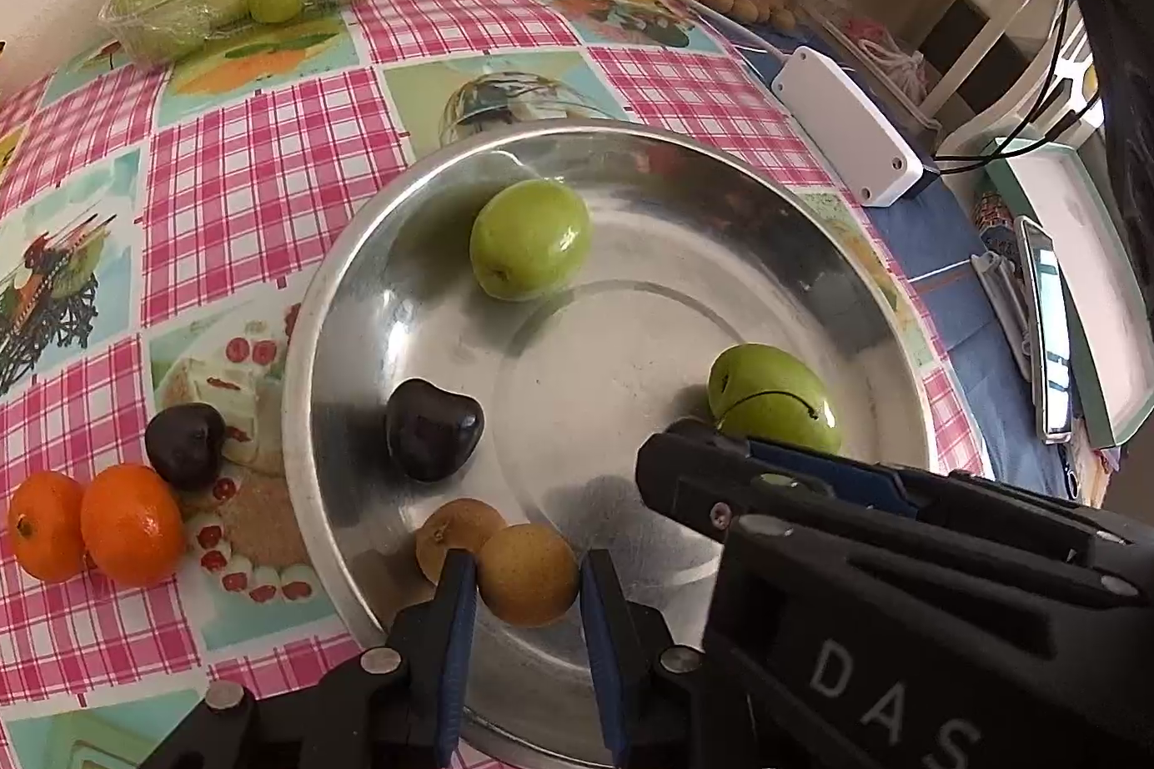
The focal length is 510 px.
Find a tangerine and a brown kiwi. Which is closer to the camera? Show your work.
Tangerine: at (129, 510), depth ~ 10.9 cm
Brown kiwi: at (463, 525), depth ~ 13.3 cm
Comparison: 10.9 < 13.3
Answer: tangerine
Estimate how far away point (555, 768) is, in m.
0.108
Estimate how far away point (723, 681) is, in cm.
6.9
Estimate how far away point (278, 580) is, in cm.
14.0
